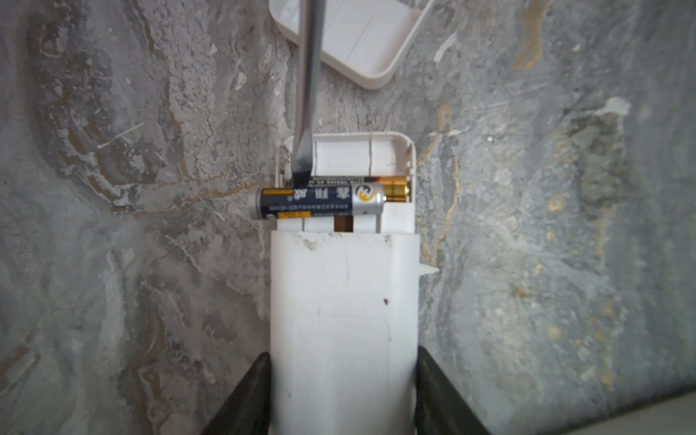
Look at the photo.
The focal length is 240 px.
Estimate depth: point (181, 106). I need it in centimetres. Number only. 11.1
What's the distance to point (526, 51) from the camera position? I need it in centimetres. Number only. 9.4
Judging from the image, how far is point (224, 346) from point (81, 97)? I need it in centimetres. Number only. 13.1
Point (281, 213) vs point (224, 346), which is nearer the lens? point (281, 213)
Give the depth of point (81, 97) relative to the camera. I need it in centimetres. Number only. 11.8
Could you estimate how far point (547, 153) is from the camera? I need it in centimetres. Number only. 9.3
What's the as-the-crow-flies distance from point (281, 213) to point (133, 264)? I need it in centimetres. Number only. 8.6
